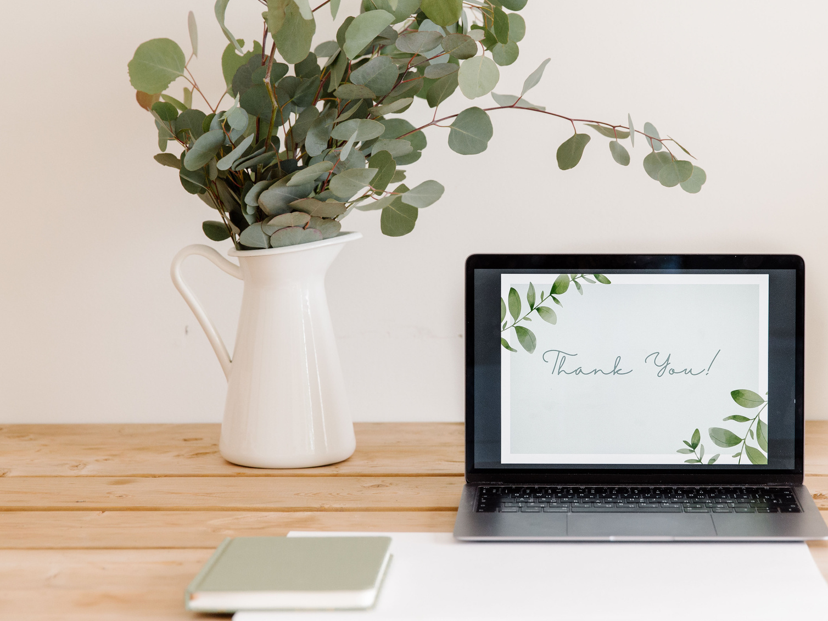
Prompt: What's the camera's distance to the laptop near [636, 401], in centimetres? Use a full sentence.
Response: Seen from the camera, the laptop near [636, 401] lies at a depth of 92.8 cm.

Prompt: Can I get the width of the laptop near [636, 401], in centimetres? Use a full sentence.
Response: The laptop near [636, 401] measures 30.8 cm across.

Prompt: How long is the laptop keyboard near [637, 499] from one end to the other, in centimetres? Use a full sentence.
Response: Judging from the image, the laptop keyboard near [637, 499] is about 27.6 cm long.

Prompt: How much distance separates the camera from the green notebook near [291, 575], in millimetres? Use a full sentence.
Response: The green notebook near [291, 575] has a depth from the camera of 734 mm.

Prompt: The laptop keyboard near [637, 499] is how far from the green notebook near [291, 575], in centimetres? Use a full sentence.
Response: Between the green notebook near [291, 575] and the laptop keyboard near [637, 499], the distance is 30.9 cm.

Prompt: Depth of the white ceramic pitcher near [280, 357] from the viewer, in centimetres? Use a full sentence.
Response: The white ceramic pitcher near [280, 357] has a depth from the camera of 94.7 cm.

